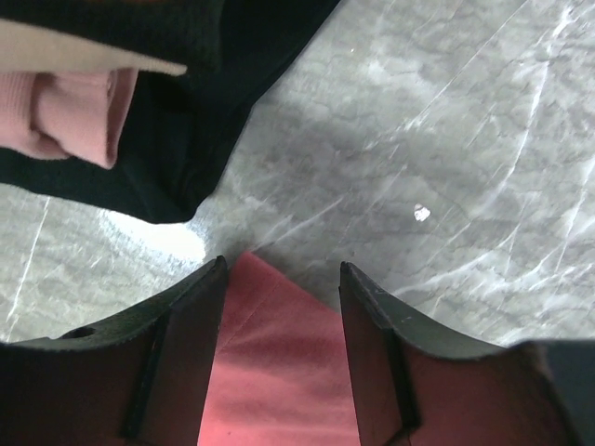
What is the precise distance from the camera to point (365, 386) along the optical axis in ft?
0.313

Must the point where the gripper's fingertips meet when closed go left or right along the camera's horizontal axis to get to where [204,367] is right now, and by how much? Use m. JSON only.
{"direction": "left", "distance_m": 0.024}

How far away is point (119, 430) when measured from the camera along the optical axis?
0.225ft

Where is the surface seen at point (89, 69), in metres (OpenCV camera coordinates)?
(-0.045, -0.034, 0.078)

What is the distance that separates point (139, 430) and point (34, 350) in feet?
0.137

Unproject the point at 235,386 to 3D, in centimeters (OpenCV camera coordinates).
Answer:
(-2.7, 7.2, 16.1)

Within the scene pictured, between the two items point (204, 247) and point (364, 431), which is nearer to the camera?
point (364, 431)

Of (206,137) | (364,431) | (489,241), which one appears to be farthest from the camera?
(489,241)

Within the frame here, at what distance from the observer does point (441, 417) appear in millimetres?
54

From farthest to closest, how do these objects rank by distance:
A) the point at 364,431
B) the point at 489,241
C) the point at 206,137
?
the point at 489,241 > the point at 206,137 > the point at 364,431

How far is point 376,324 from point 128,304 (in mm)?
116

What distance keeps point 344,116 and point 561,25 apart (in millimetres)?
88

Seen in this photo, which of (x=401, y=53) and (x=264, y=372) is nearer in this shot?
(x=401, y=53)

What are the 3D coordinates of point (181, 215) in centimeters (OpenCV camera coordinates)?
(-3.8, -0.3, 12.0)

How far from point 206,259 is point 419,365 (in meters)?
0.113

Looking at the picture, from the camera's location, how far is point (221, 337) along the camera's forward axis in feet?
0.519

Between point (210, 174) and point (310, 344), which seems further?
point (310, 344)

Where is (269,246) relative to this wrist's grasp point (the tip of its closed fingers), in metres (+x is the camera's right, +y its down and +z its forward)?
(-0.005, -0.009, 0.002)

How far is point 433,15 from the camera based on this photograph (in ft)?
0.440

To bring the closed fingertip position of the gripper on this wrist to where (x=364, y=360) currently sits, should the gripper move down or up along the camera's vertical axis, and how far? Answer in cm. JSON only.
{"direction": "down", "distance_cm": 1.9}

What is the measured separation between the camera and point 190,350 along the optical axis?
10.4 cm

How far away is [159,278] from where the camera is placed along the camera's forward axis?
0.502 ft

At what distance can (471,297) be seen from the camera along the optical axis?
159 mm

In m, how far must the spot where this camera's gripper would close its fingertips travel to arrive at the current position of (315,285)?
0.018

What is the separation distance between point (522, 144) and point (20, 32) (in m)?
0.162

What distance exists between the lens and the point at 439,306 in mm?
160

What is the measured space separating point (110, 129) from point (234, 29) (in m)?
0.050
